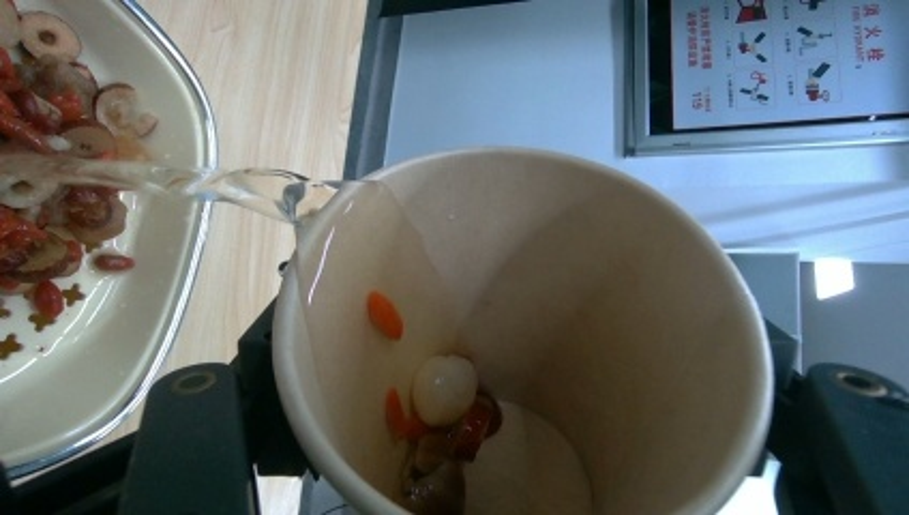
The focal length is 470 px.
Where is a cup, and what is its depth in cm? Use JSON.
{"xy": [549, 273], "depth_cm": 11.6}
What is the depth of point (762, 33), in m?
1.344
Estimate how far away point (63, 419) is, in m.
0.133
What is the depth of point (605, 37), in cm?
151.7
